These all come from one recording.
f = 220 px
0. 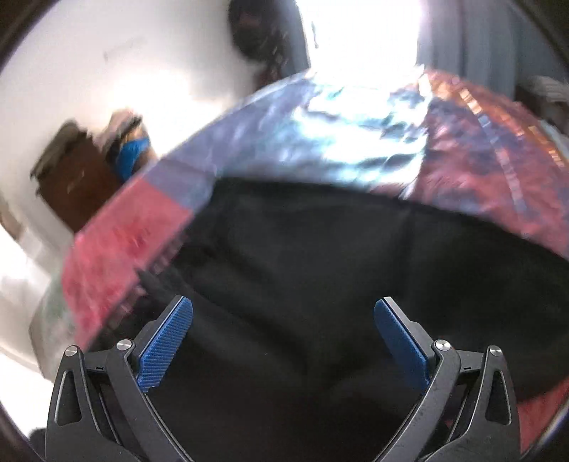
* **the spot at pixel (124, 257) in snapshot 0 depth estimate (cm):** 22.2
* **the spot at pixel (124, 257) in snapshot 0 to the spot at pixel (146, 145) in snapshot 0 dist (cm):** 121.6
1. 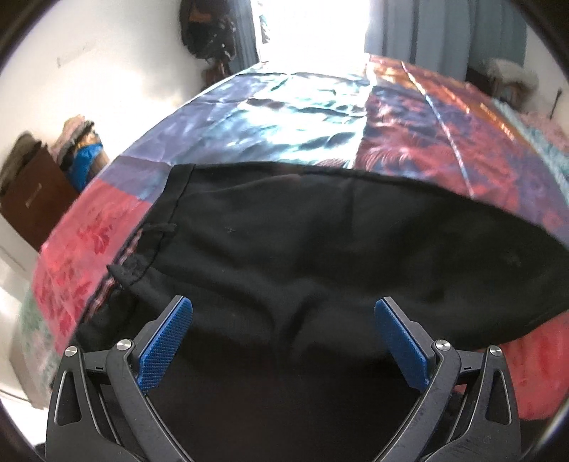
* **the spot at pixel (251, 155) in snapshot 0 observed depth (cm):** 30.6
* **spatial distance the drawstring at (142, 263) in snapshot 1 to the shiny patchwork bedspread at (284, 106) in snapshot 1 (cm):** 37.0
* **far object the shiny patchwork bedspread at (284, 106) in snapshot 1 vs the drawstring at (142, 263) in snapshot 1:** shiny patchwork bedspread
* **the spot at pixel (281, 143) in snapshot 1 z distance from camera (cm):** 29.3
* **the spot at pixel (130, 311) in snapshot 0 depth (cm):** 16.6
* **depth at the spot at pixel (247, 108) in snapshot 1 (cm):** 38.5
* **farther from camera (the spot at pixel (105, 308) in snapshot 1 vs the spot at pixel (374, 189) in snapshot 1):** spot at pixel (374, 189) in snapshot 1
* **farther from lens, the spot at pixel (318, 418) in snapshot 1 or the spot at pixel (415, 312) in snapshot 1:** spot at pixel (415, 312) in snapshot 1
